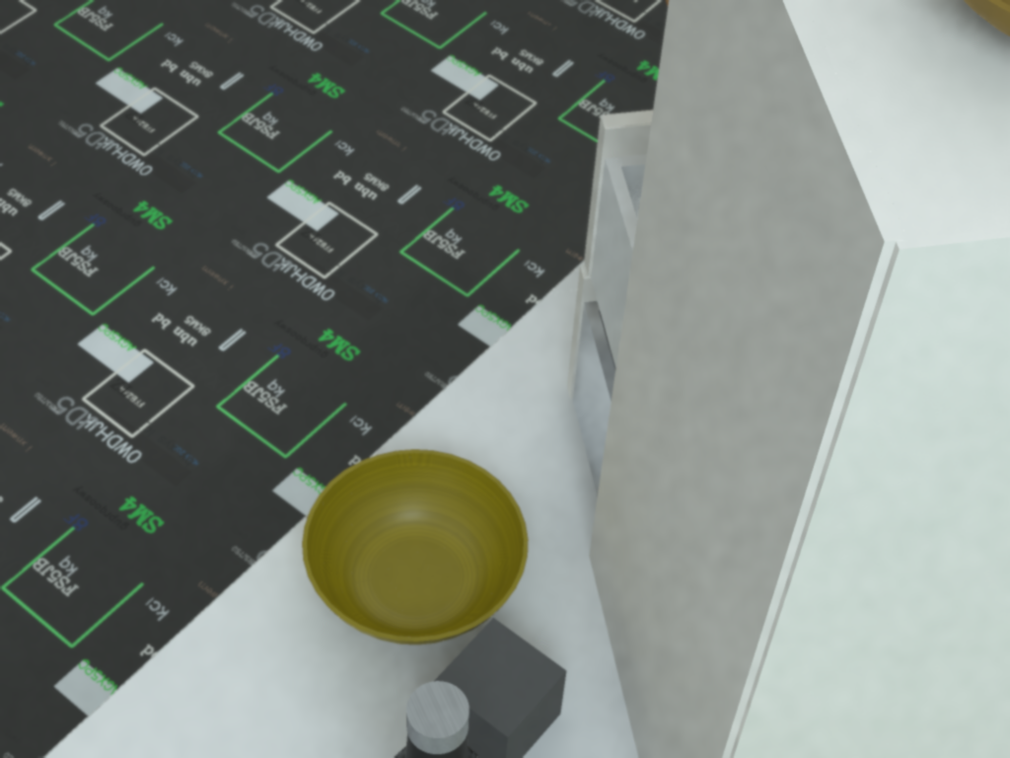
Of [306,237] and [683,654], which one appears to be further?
[306,237]

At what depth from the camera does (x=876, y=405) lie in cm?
61.4

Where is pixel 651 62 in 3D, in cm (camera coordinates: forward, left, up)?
(235.1, -20.1, 43.3)

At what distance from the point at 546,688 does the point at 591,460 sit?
201 mm

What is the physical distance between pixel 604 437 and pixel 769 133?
48.6cm

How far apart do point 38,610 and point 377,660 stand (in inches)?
32.03

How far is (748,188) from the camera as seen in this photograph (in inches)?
27.06

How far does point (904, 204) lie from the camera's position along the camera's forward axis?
0.558m

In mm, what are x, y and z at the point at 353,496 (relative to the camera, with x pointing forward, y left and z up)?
(1131, 100, -78)

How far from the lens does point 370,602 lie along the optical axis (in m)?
1.111

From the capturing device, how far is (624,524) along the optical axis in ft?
3.326

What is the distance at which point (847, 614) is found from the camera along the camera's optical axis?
0.739 metres

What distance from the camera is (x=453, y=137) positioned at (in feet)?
7.371

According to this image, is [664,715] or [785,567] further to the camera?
[664,715]

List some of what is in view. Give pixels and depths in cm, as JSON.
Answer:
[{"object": "block", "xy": [506, 691], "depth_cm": 101.8}]

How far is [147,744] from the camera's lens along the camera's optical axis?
1050 mm

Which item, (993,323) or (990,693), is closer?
(993,323)

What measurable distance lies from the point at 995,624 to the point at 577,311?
441mm
